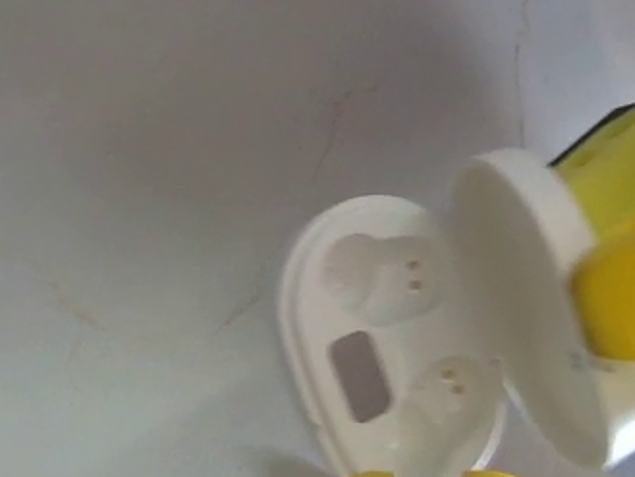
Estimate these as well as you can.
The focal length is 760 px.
| camera-to-pixel (x=22, y=232) distance (millimetres) | 175 |
| lens-to-pixel (x=91, y=306) distance (millimetres) | 182 |
| less depth (pixel (x=78, y=165) vs pixel (x=298, y=244)) | pixel (x=298, y=244) |
| pixel (x=435, y=35) depth value (millimetres) | 289 |
| pixel (x=547, y=468) depth (from camera) (millimetres) | 281 |
| pixel (x=134, y=398) depth (from camera) (millimetres) | 184 |
| pixel (x=78, y=165) to pixel (x=91, y=306) dist (millimetres) | 33 |
| pixel (x=435, y=35) / pixel (x=22, y=232) distance (millimetres) | 176 |
